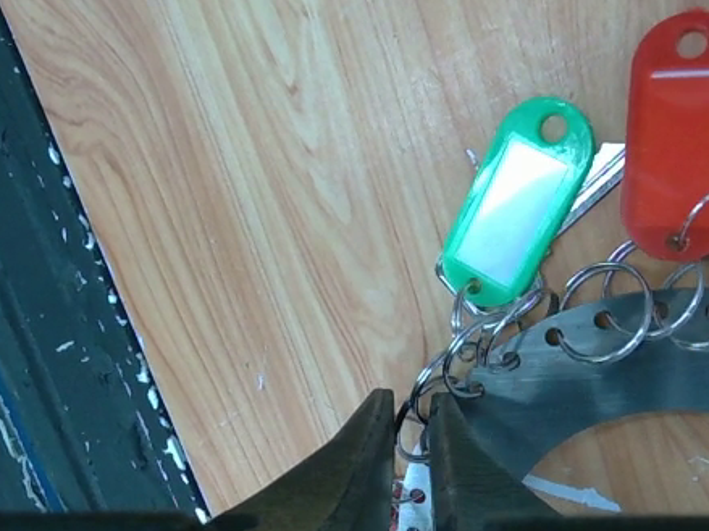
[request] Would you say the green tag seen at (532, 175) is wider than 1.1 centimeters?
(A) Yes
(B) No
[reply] A
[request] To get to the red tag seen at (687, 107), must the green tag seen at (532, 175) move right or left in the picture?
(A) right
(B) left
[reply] A
